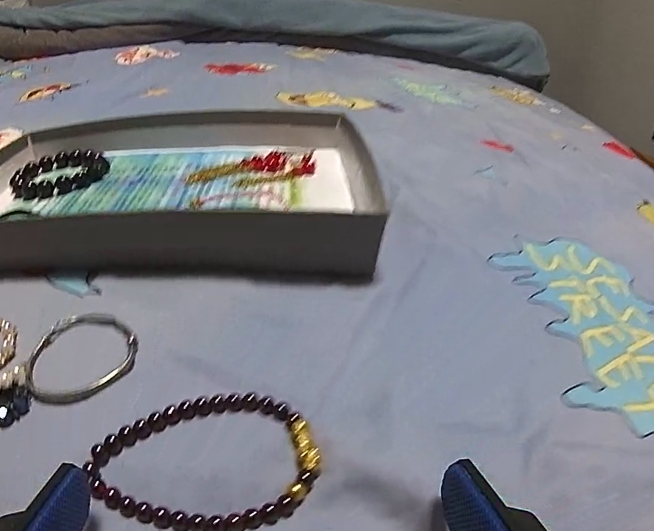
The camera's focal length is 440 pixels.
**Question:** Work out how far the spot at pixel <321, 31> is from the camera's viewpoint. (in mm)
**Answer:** 1050 mm or so.

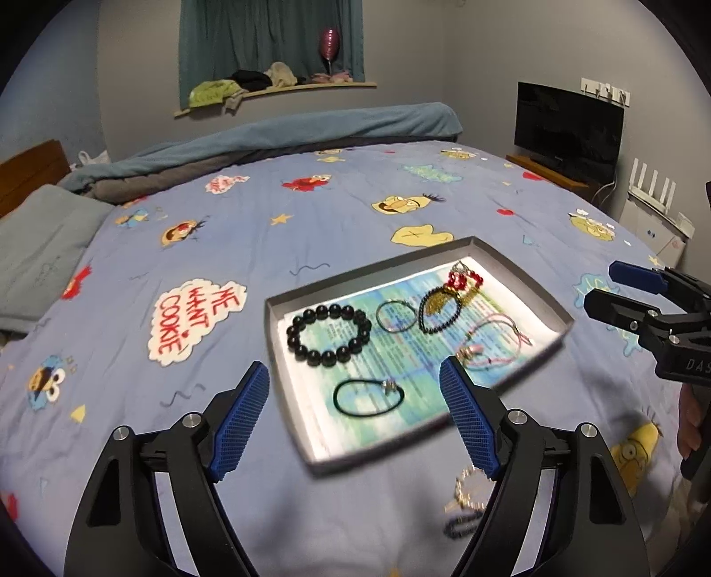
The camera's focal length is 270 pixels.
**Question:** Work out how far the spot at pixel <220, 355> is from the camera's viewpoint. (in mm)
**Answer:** 271 mm or so.

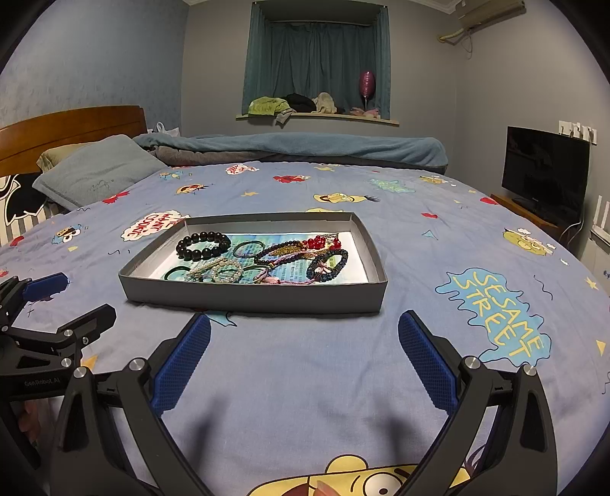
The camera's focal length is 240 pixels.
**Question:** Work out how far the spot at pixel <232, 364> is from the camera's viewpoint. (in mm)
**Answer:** 160 mm or so.

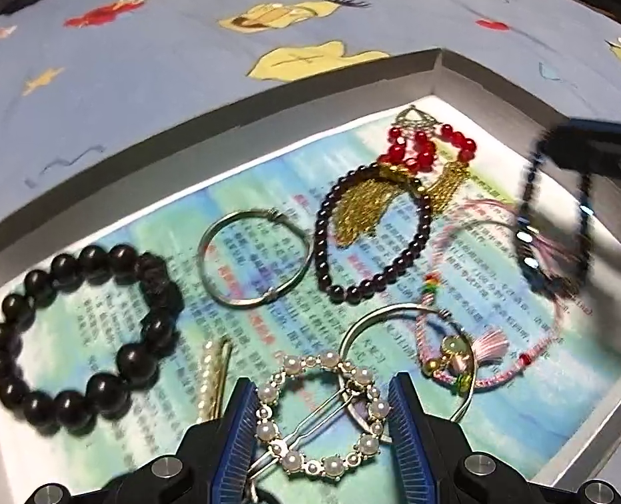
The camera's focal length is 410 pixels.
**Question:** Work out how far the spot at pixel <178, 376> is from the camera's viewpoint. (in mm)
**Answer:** 131 mm or so.

